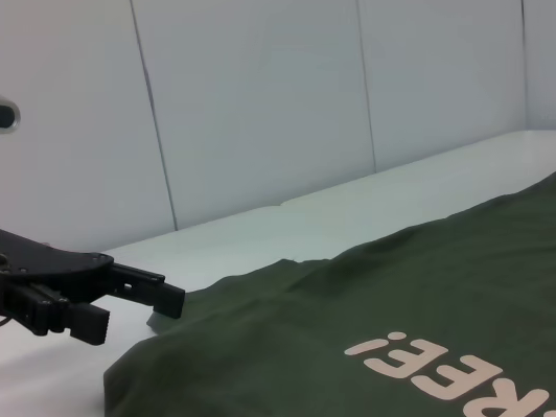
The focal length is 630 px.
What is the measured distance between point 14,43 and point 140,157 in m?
0.221

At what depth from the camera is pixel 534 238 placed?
64.6 cm

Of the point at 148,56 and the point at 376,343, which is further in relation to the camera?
the point at 148,56

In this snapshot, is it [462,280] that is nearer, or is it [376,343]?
[376,343]

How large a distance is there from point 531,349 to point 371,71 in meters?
0.779

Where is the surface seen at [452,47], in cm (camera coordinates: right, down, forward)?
(33.0, -30.6, 121.3)

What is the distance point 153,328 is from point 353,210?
0.402m

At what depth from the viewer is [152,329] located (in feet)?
1.901

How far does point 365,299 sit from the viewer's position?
21.51 inches

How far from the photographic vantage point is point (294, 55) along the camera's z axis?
40.87 inches

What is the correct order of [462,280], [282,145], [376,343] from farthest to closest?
[282,145], [462,280], [376,343]

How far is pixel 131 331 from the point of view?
583 millimetres

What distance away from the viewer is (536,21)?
1.263 m

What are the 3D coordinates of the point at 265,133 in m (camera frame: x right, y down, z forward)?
(-0.020, -0.123, 1.031)

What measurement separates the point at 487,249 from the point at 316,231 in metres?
0.245

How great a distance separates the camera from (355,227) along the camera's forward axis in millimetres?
807

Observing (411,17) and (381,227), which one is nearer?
(381,227)

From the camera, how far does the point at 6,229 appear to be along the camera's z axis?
0.846 meters

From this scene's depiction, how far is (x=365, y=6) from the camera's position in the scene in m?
1.096

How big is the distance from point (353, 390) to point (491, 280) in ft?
0.685

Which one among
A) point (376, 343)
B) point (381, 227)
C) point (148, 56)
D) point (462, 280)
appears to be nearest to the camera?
point (376, 343)

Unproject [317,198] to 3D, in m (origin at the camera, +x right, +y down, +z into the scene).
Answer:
(0.063, -0.017, 1.018)

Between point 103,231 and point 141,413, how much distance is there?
21.12 inches
